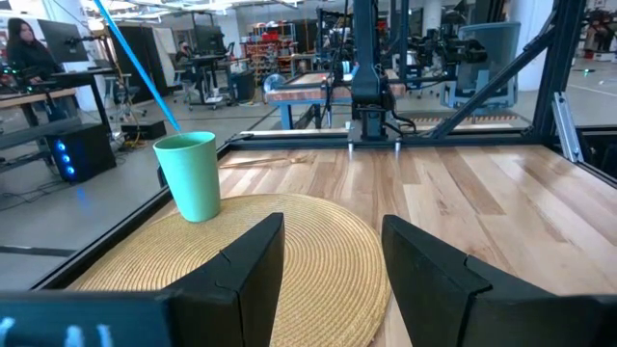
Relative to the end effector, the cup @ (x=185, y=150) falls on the left.
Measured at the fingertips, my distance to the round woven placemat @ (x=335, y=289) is twenty-four centimetres.
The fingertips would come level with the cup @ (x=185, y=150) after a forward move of thirty-one centimetres.
